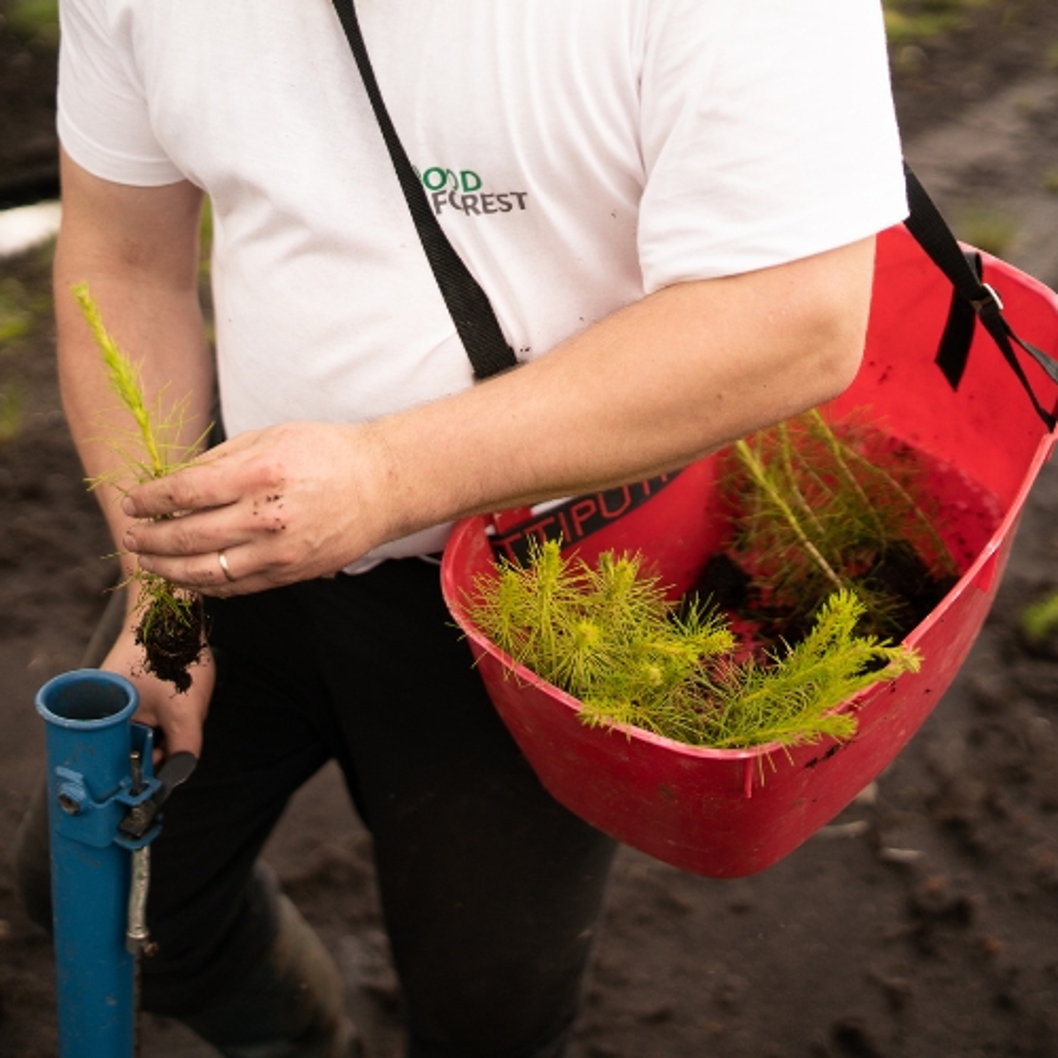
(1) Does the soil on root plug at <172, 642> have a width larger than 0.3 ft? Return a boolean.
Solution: False
